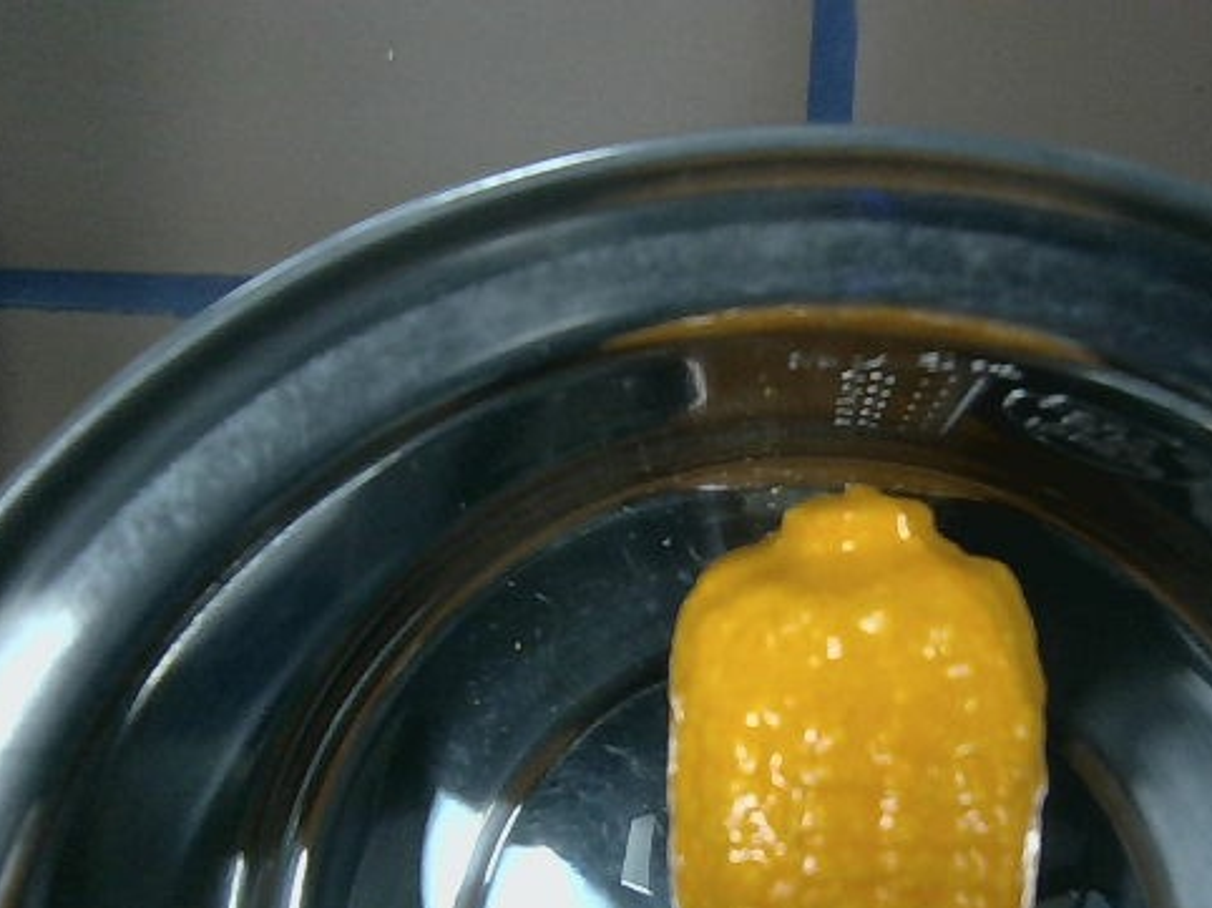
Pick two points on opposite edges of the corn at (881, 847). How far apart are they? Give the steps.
Physical size ≈ 4.2 cm
Edges: (672, 847), (1037, 847)
Apparent size = 1037 - 672 = 365 px
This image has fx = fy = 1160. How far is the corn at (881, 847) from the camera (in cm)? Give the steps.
Distance = focal length * physical size / apparent size = 1160 * 4.2 / 365 = 13.3 cm
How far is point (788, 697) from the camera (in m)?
0.131
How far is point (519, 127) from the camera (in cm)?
25.8
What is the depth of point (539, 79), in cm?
25.8
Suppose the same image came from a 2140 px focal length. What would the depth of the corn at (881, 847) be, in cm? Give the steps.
Distance = focal length * physical size / apparent size = 2140 * 4.2 / 365 = 24.6 cm
